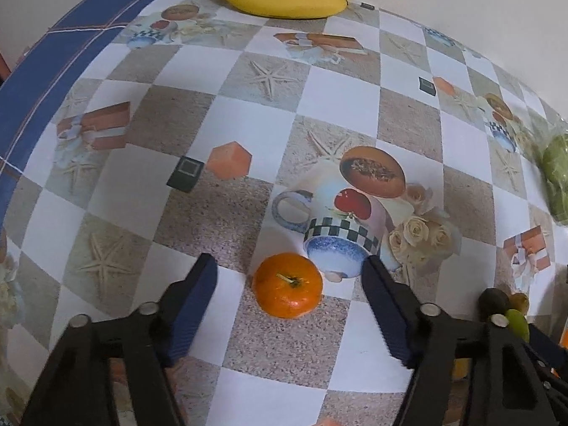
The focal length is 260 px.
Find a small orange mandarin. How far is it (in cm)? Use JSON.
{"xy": [287, 286], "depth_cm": 12.3}
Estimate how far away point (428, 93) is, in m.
0.227
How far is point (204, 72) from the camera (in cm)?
20.9
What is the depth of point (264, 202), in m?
0.169
